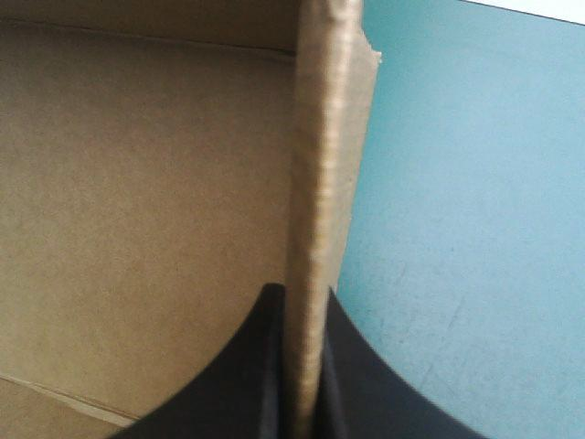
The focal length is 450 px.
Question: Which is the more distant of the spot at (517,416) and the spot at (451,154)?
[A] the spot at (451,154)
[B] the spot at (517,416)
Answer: [A] the spot at (451,154)

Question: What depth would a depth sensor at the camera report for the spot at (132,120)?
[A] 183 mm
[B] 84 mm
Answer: [A] 183 mm

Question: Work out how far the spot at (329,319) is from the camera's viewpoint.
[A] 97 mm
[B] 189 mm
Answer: [A] 97 mm

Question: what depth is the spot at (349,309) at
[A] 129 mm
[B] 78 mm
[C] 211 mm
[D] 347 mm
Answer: [D] 347 mm

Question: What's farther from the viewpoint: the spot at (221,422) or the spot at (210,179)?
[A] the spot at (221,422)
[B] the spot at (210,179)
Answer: [B] the spot at (210,179)

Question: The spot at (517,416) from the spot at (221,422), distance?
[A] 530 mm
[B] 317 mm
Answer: [B] 317 mm

